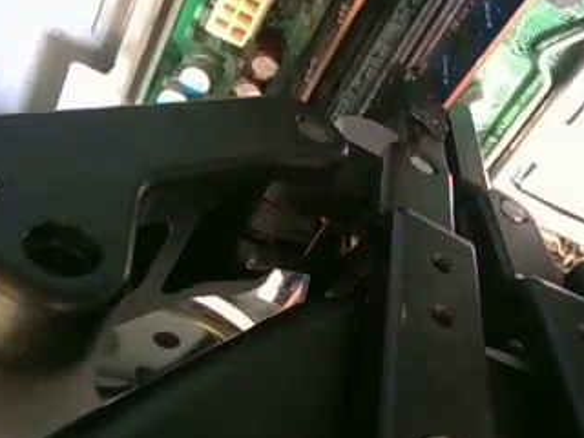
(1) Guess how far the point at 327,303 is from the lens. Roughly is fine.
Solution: Approximately 9 centimeters.
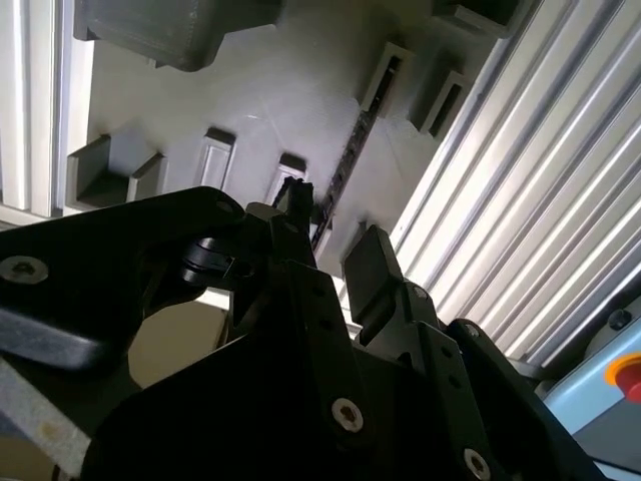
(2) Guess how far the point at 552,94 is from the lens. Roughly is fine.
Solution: Approximately 24 centimeters.
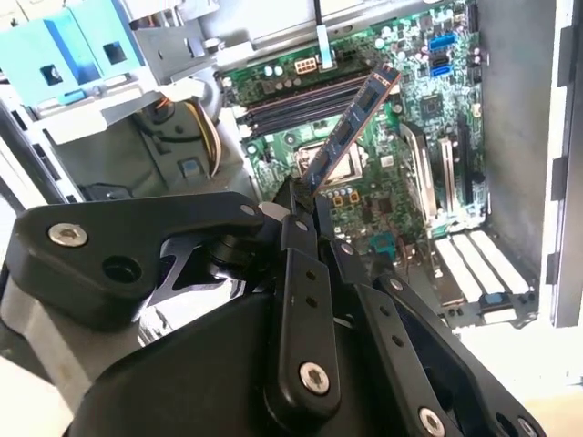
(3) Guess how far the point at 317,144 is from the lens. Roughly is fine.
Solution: Approximately 38 centimeters.
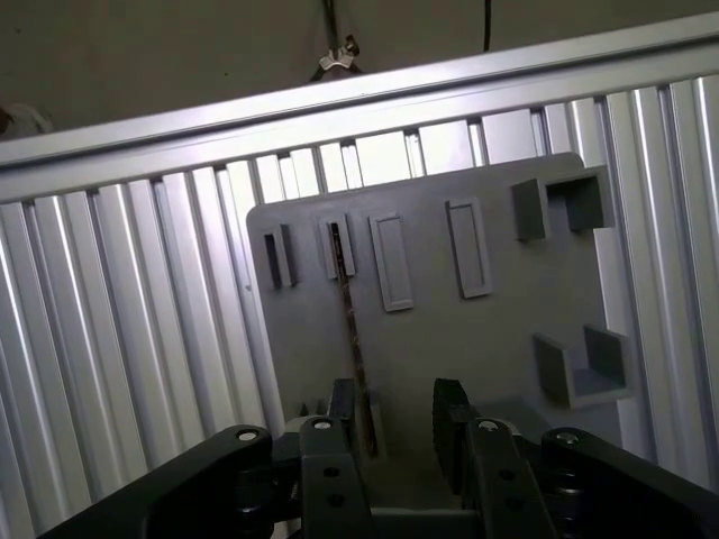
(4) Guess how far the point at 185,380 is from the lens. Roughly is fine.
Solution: Approximately 28 centimeters.
